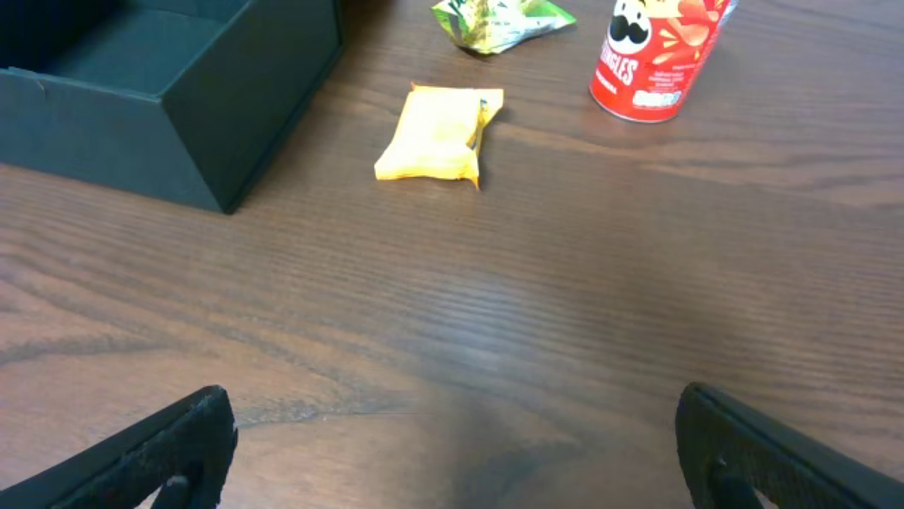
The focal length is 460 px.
the yellow Apollo cake packet seen at [447, 113] fingertip range (cm): 22
finger alignment to the box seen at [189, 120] (cm; count right and down as positive): (-12, -4)
the green packet seen at [488, 26] lateral side relative to the gripper: right
